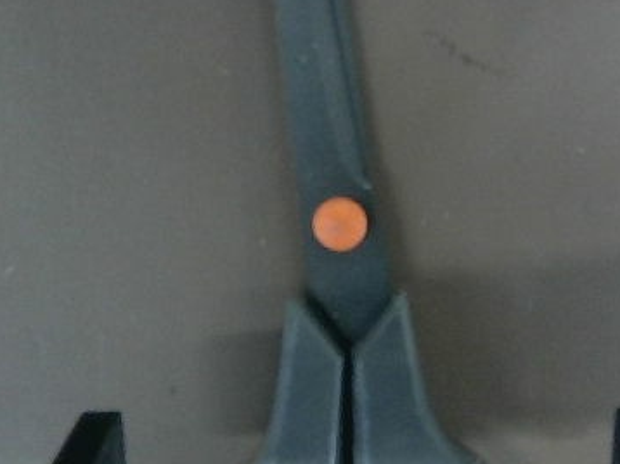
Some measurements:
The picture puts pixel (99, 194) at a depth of 15.7 centimetres.
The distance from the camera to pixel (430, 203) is 15.7 centimetres.
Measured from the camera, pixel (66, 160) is 15.5 centimetres away.
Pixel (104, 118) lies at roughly 15.4 centimetres from the camera.
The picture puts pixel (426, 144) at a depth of 15.4 centimetres.
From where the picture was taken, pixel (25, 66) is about 15.2 centimetres away.
